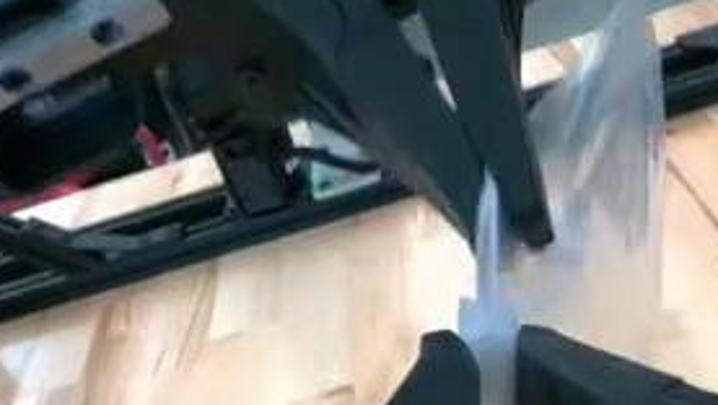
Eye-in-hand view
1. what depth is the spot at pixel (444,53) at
roughly 12.5 cm
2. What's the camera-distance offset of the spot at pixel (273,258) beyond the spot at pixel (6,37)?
roughly 41.2 cm
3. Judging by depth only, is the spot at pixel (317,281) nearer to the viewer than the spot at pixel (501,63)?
no
